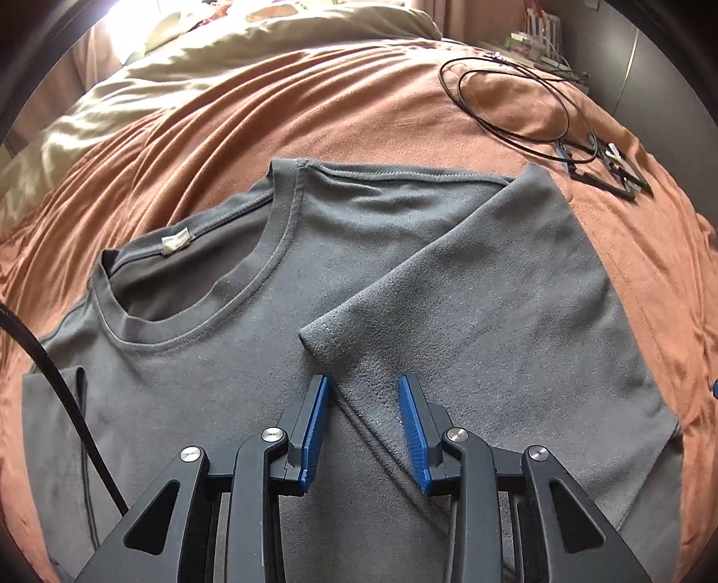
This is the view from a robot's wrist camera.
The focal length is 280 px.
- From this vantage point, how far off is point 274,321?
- 132 mm.
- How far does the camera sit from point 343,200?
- 164 mm.
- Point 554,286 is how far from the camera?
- 126 mm.
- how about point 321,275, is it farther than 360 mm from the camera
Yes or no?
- No.
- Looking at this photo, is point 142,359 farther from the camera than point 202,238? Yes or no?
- No.
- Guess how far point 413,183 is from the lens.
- 169 mm.
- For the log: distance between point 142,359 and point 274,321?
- 90 mm.
